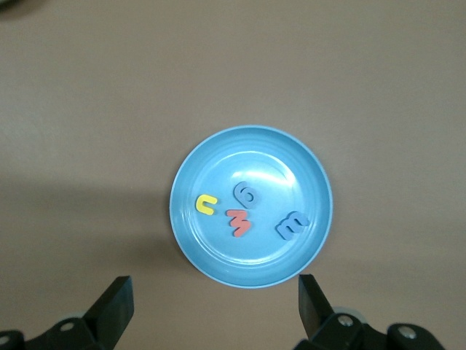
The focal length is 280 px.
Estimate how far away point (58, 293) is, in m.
0.35
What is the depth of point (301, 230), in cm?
36.1
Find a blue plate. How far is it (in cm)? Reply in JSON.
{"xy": [306, 176], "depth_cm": 36.0}
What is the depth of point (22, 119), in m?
0.35
